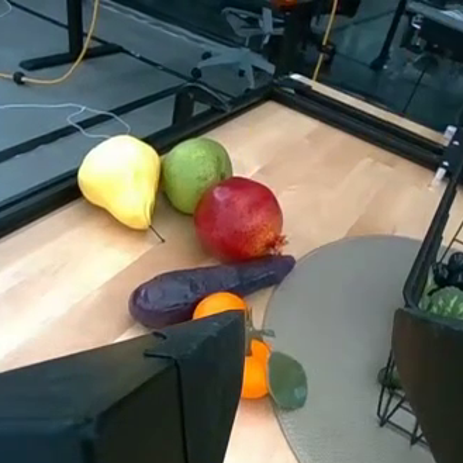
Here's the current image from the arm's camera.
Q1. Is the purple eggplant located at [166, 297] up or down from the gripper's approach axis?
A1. The gripper should go down.

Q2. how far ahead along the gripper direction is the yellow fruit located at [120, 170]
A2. Around 34.9 cm to go.

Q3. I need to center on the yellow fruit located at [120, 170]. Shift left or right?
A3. Left!

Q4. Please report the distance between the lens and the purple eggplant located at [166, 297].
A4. 37.2 cm from the camera.

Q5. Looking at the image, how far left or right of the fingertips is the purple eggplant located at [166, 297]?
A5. Roughly 10.3 cm to the left.

